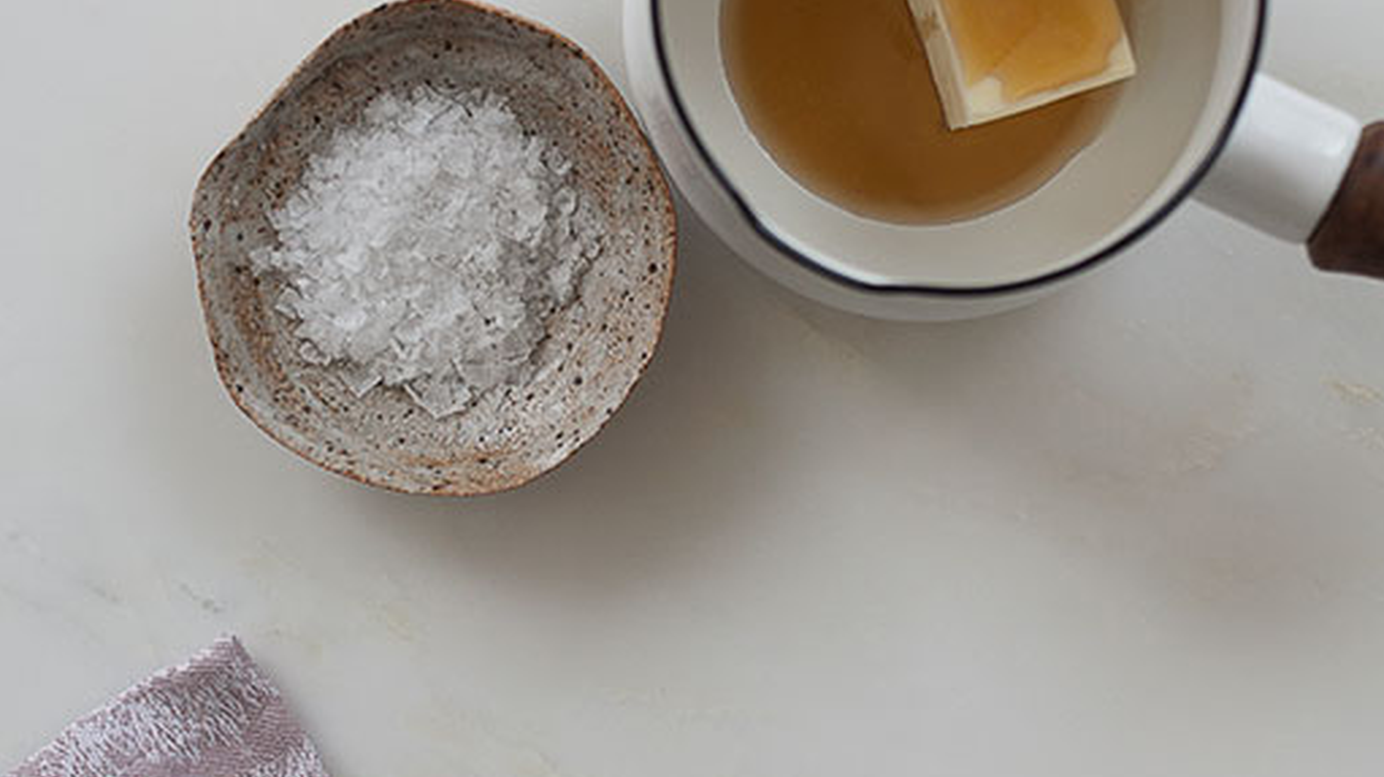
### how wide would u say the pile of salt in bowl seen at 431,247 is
Best guess: 6.9 cm.

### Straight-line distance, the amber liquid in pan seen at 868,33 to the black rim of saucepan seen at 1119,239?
Around 9.1 cm, point to point.

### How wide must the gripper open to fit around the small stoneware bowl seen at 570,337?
That'd be about 11.3 cm.

